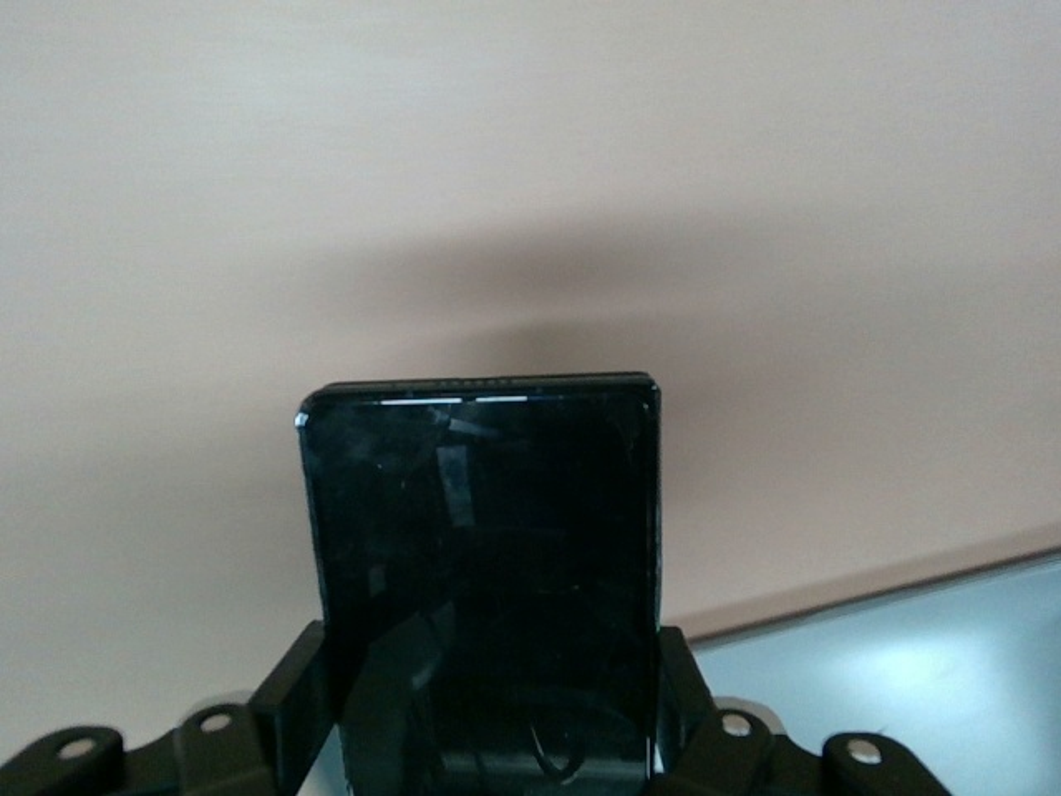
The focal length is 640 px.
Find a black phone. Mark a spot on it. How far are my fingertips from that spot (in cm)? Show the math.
Where the fingertips would meet: at (495, 648), depth ≈ 16.4 cm
Black phone: at (484, 509), depth ≈ 12.6 cm
Forward = object depth − fingertip depth = 12.6 − 16.4 = -3.8 cm
Right of the fingertips ≈ 0.0 cm
Down from the fingertips ≈ -4.2 cm
Total distance = √(forward² + right² + down²) = √((-3.8)² + 0.0² + (-4.2)²) = 5.7 cm
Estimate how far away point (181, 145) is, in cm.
23.9
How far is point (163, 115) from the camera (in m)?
0.235
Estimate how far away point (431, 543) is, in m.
0.128
